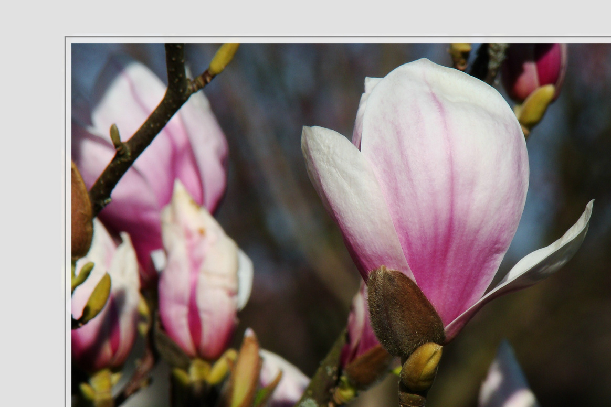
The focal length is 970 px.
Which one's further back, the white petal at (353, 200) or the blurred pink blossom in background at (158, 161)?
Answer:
The blurred pink blossom in background
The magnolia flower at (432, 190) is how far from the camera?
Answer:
25.9 centimeters
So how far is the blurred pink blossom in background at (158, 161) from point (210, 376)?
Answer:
8.3 centimeters
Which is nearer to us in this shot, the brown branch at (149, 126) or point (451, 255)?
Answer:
Point (451, 255)
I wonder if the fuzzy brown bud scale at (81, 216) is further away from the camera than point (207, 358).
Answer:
Nope
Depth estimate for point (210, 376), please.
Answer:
36.6 centimeters
